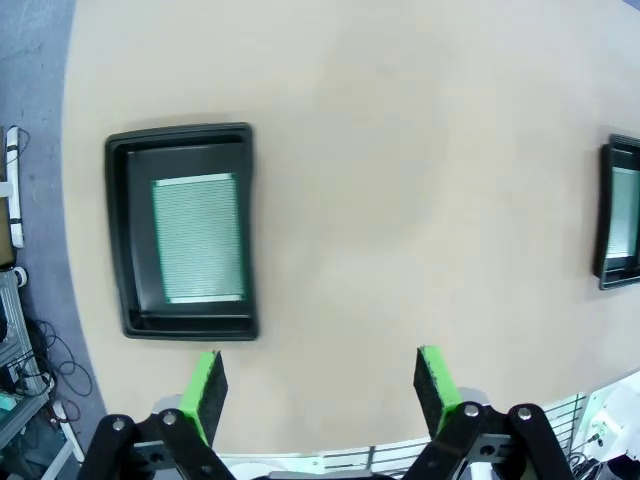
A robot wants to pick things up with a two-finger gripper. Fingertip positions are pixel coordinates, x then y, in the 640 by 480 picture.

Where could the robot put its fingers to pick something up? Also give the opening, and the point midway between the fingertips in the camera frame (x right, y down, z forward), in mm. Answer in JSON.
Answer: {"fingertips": [[227, 234], [266, 234]], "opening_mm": 35, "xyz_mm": [-65, -10, 316]}

